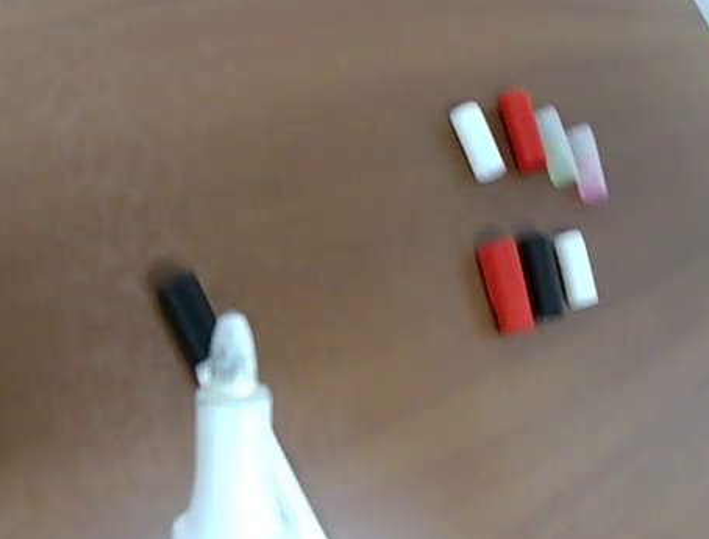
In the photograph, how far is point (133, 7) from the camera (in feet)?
0.819

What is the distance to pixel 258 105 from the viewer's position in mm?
260

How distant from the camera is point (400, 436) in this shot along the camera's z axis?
24.8 centimetres

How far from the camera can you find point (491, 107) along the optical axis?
317 mm

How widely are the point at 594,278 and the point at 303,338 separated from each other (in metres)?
0.161

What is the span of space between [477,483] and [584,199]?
0.155 m

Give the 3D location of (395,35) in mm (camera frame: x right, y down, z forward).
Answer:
(23, -112, 303)

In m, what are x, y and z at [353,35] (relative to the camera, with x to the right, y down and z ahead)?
(0.002, -0.108, 0.292)

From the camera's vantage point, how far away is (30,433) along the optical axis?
0.629 feet

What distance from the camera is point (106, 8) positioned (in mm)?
244

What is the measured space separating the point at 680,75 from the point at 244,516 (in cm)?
47.5

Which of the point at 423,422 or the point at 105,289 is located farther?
the point at 423,422

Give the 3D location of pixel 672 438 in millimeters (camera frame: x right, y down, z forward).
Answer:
(178, 87, 319)

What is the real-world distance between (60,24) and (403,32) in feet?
0.525

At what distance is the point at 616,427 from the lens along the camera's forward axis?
300 millimetres

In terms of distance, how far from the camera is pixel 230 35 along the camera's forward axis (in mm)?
265

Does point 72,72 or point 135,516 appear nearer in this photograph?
point 135,516

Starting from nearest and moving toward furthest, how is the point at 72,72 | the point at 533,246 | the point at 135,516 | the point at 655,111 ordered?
the point at 135,516, the point at 72,72, the point at 533,246, the point at 655,111

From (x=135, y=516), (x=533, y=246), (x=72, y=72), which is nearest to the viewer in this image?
(x=135, y=516)

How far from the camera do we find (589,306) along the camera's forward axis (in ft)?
1.018

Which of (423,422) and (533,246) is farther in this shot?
(533,246)

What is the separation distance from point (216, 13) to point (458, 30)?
128mm

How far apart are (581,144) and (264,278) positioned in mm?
188
